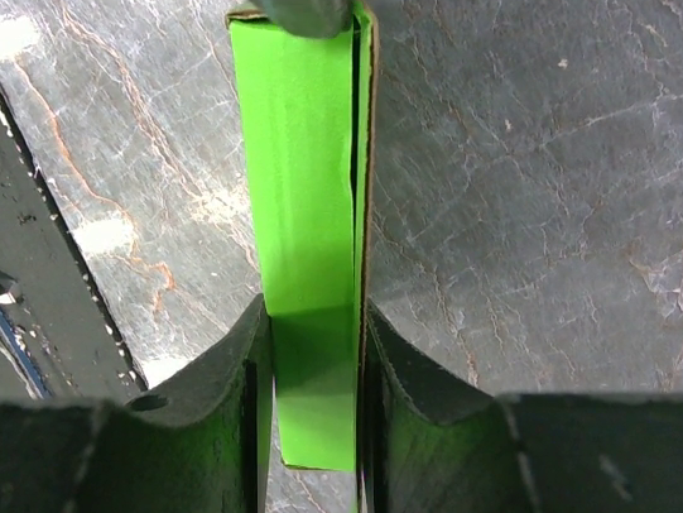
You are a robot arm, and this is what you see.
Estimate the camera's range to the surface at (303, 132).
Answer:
around 97 millimetres
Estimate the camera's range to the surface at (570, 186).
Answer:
around 185 millimetres
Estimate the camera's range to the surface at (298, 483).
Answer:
around 272 millimetres
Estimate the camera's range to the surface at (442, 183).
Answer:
around 192 millimetres
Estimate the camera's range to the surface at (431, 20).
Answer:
around 168 millimetres
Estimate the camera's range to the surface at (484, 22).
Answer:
around 166 millimetres
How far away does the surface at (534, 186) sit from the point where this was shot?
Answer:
around 187 millimetres
